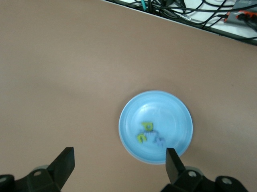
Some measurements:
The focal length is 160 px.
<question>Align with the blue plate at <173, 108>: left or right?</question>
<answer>Right</answer>
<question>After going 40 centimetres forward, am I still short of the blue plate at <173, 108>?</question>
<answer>No</answer>
